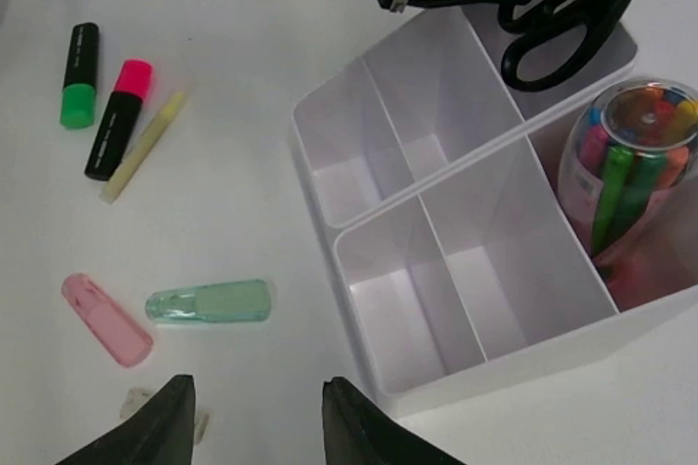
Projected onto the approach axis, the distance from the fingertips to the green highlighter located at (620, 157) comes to 96 mm.
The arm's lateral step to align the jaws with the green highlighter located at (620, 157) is 135 mm to the right.
